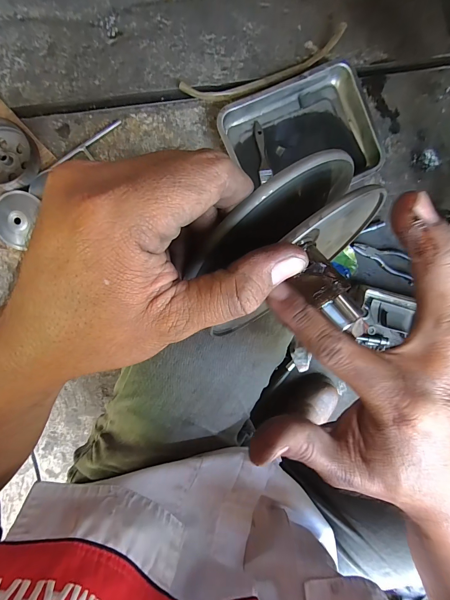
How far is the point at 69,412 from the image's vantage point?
0.67 m

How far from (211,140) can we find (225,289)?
0.67 metres

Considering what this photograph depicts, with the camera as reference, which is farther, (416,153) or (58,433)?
(416,153)

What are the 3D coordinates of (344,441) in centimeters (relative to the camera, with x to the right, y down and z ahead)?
(6.7, 7.9, 16.2)

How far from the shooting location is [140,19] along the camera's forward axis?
2.230ft

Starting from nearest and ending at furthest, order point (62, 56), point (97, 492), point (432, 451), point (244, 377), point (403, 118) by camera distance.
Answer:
point (432, 451)
point (97, 492)
point (244, 377)
point (62, 56)
point (403, 118)

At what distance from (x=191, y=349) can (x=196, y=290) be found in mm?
160

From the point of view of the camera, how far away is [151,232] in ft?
0.33

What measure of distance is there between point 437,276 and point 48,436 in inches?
31.42

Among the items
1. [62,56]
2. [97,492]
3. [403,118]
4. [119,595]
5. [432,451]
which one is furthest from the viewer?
[403,118]

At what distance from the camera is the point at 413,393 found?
0.455ft

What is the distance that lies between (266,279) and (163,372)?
0.20 m

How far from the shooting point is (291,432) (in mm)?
140

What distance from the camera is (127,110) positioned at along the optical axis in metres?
0.64

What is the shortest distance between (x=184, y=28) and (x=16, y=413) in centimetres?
87.2

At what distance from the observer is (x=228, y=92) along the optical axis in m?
0.67

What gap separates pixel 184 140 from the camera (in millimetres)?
661

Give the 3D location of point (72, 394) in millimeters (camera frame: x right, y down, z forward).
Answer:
(-347, 215, 659)

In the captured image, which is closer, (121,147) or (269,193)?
(269,193)

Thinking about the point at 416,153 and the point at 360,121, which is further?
the point at 416,153

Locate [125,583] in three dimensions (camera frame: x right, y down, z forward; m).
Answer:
(-0.059, 0.168, 0.172)

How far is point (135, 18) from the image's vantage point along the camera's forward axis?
2.236ft

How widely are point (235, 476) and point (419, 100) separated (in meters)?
0.99
